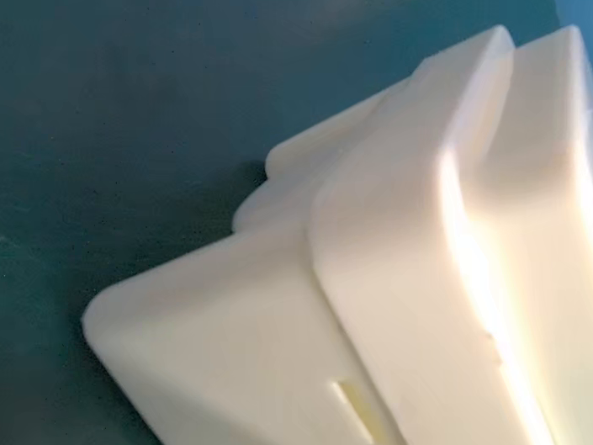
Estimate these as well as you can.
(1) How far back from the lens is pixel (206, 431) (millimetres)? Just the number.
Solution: 114
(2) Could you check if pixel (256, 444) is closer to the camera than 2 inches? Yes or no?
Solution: no
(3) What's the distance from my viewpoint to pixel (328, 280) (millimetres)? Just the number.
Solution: 77
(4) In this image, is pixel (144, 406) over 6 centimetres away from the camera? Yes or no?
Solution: yes
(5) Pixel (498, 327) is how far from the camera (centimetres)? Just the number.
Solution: 7.3
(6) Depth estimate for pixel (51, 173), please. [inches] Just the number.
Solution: 4.8
